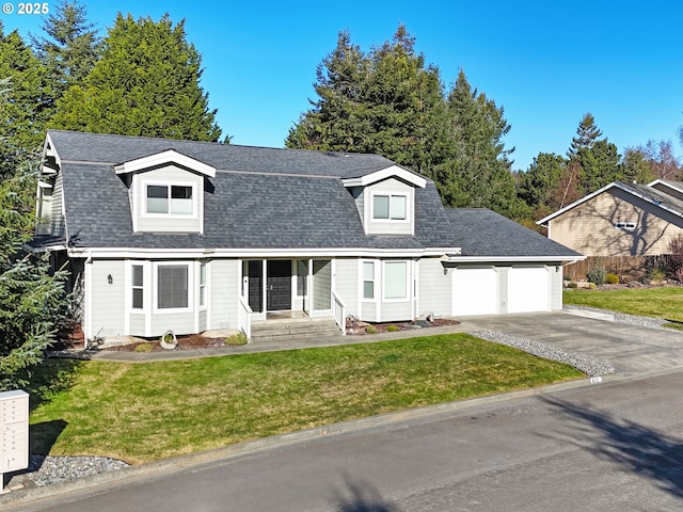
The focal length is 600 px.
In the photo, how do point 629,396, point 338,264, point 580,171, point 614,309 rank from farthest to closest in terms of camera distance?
point 580,171, point 614,309, point 338,264, point 629,396

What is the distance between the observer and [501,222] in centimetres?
2802

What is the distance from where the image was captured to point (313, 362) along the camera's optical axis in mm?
16375

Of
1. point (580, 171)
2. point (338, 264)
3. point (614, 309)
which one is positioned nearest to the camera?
point (338, 264)

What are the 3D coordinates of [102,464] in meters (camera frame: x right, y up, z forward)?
(-3.83, -3.35, 9.57)

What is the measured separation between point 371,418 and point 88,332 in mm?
9738

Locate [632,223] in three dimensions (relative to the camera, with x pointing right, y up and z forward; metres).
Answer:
(20.52, 2.30, 42.06)

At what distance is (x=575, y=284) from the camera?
3522cm

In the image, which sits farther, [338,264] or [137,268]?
[338,264]

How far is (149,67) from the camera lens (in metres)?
43.0

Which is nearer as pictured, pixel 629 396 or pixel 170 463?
pixel 170 463

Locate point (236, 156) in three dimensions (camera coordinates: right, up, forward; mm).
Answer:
(-4160, 3949, 23594)

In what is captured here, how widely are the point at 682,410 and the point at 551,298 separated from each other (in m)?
12.9

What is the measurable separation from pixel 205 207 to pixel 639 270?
29.4 m

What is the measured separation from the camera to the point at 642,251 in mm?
40969

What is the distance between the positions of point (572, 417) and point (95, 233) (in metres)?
13.9

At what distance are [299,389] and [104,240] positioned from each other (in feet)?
25.9

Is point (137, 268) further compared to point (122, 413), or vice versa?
point (137, 268)

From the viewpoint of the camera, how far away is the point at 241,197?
69.3ft

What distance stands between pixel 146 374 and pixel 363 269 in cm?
904

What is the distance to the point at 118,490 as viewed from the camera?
350 inches

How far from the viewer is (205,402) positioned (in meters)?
13.0

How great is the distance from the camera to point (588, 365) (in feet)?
55.2
